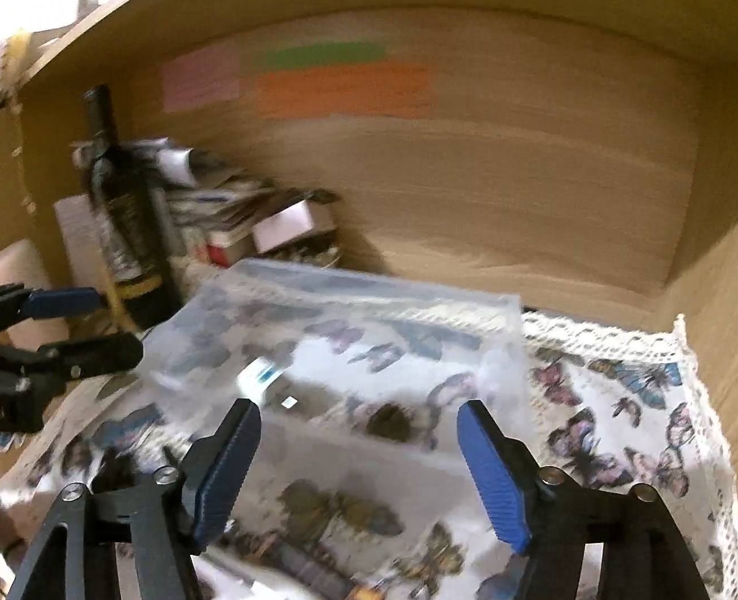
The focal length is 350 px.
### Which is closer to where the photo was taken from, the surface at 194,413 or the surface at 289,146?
surface at 194,413

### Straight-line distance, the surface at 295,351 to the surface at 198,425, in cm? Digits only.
11.5

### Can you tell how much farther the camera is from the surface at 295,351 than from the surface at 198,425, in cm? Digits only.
7.9

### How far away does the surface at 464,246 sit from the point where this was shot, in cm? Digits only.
39.3

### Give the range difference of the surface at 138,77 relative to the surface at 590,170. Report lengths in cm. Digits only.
7.4

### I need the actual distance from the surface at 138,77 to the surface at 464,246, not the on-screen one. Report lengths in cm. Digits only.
55.1

